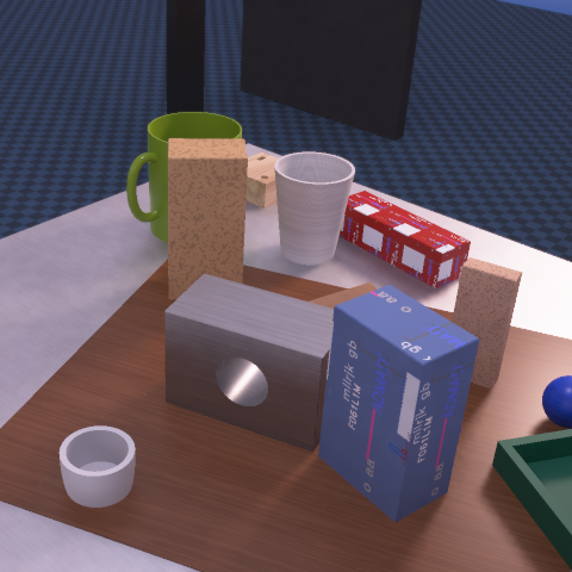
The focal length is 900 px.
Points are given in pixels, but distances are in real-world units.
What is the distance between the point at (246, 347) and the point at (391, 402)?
12.0 cm
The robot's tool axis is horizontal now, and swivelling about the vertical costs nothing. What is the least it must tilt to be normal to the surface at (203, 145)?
90°
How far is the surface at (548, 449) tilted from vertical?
0°
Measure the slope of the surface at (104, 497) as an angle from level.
83°
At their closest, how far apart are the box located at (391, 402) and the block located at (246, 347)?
0.6 cm
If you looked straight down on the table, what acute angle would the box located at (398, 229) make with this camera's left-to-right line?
48°
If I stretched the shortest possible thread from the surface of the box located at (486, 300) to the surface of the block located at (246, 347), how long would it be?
9.9 cm
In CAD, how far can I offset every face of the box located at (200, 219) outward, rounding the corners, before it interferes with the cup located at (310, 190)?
5.1 cm
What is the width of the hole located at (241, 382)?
4.2 cm
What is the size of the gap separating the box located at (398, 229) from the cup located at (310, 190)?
1.8 cm
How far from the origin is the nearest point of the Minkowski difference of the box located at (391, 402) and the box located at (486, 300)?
10.6 cm
